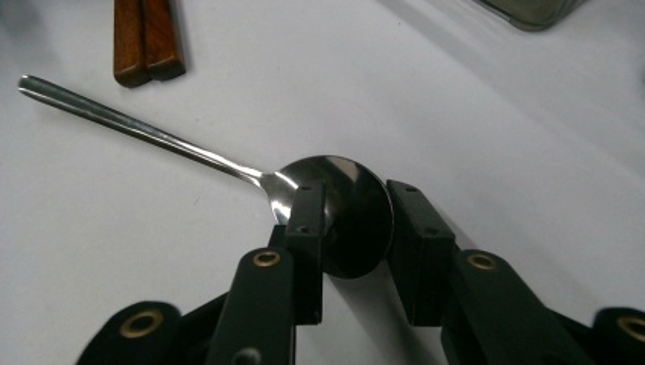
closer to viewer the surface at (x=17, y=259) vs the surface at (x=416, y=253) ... surface at (x=416, y=253)
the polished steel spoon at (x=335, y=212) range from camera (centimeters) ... 8.7
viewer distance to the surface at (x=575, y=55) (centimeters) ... 12.8
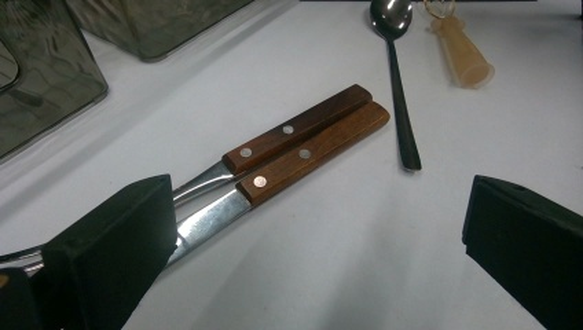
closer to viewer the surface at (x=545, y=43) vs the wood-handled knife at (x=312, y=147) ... wood-handled knife at (x=312, y=147)
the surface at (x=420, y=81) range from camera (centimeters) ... 20.9
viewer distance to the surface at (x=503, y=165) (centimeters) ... 16.8
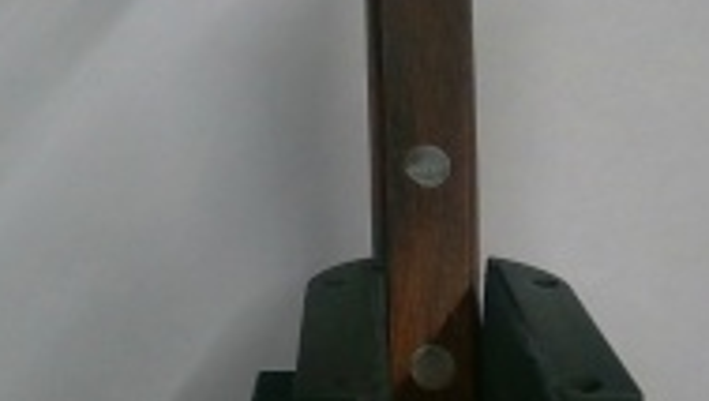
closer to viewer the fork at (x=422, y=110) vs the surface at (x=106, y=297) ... fork at (x=422, y=110)
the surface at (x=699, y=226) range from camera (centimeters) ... 14.4
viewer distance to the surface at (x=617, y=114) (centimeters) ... 15.5
